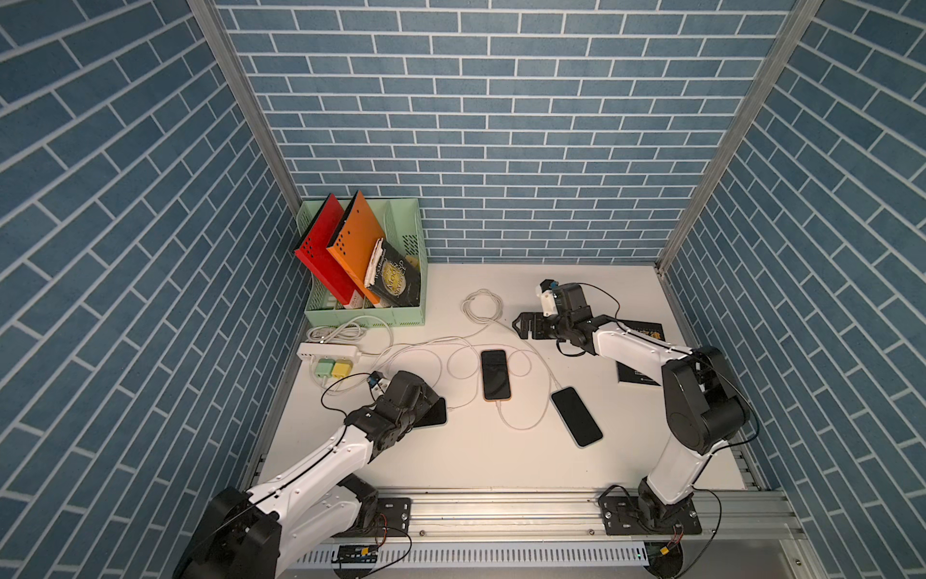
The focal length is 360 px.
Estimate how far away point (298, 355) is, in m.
0.966
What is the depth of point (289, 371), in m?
1.030
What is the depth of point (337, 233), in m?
0.873
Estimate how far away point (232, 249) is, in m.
0.805
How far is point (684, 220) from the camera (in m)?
1.115
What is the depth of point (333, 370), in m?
0.945
